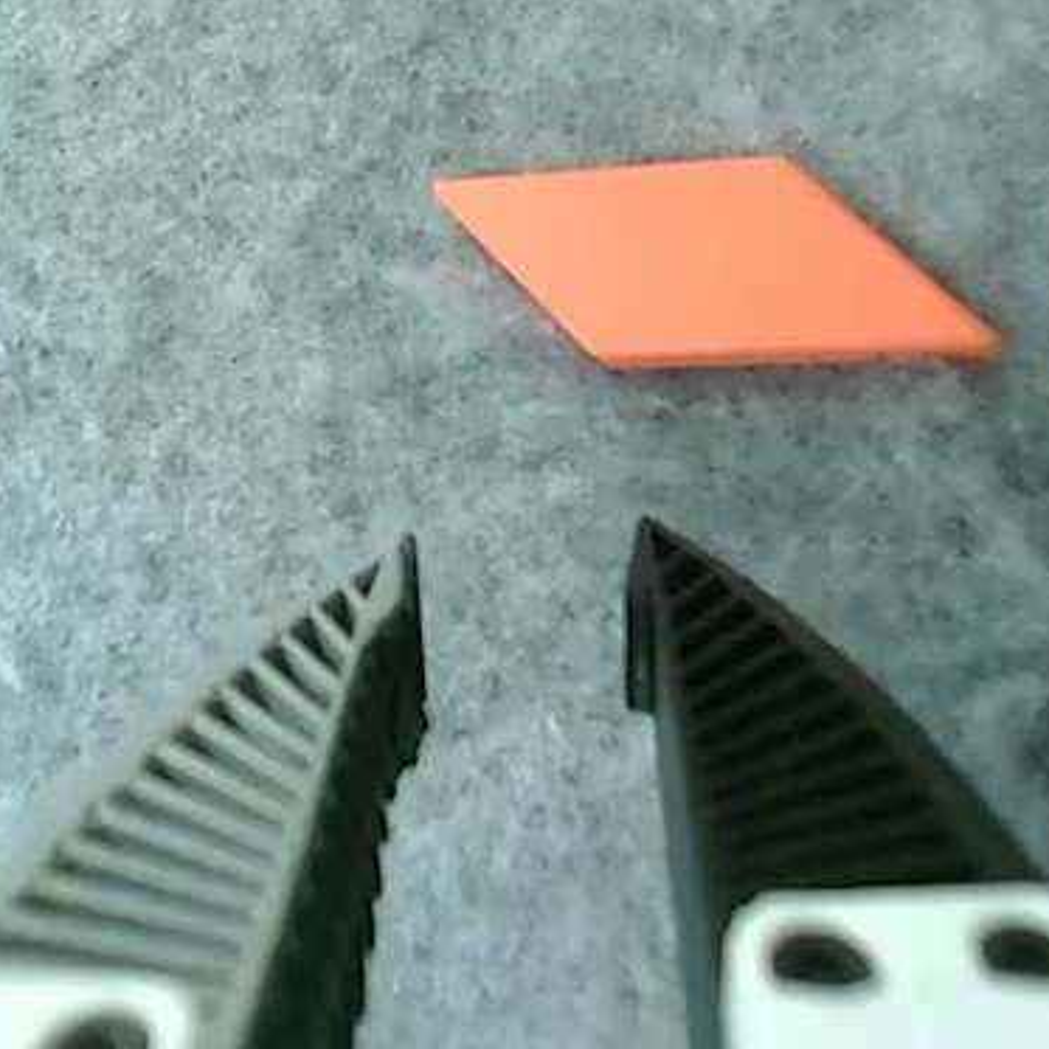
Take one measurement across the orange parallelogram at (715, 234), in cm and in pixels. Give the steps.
True size ≈ 2.5 cm
Edge pixels: (714, 159), (719, 367)
Size in the image = sqrt((719 - 714)^2 + (367 - 159)^2) = 208 px
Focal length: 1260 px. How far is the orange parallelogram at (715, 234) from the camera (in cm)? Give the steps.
Distance = focal length * true size / size in the image = 1260 * 2.5 / 208 = 15.1 cm
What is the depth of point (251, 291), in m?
0.18
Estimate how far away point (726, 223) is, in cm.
14.9
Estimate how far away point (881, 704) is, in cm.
9.4
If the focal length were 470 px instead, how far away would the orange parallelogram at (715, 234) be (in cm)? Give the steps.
Distance = focal length * true size / size in the image = 470 * 2.5 / 208 = 5.6 cm
